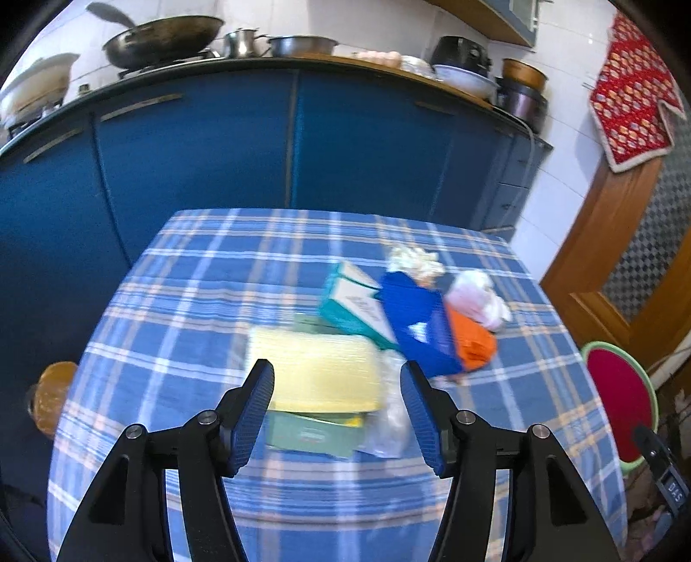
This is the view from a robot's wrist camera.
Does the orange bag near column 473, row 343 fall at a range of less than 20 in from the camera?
yes
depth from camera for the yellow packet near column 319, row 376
The camera is 5.9 in from the yellow packet near column 319, row 376.
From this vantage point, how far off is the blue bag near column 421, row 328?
Somewhere near 6.6 in.
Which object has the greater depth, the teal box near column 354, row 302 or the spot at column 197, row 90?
Looks like the spot at column 197, row 90.
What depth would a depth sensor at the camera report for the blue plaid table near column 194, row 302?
It's 9.3 in away.
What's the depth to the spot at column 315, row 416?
The spot at column 315, row 416 sits about 6.0 in away.
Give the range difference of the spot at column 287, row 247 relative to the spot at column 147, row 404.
It's 6.2 in deeper.
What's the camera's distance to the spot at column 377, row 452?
5.9 in or so.
